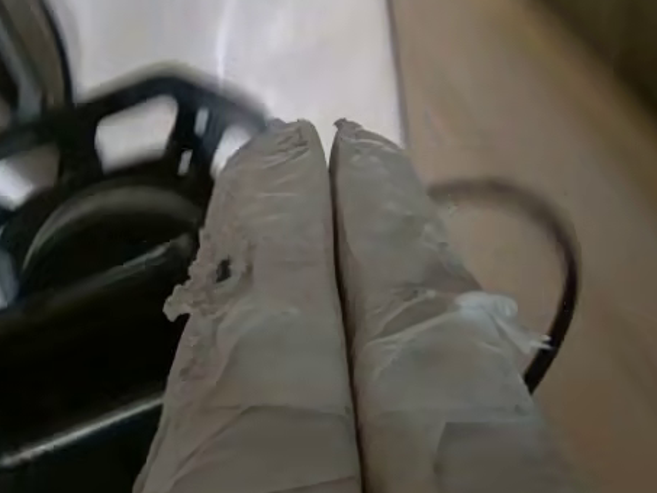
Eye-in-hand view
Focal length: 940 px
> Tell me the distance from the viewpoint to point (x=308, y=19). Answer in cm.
93.5 cm
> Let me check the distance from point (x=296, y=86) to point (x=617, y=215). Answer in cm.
41.4 cm
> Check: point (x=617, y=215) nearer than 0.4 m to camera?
no
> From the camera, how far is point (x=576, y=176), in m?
0.711 m
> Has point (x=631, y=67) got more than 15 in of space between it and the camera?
yes
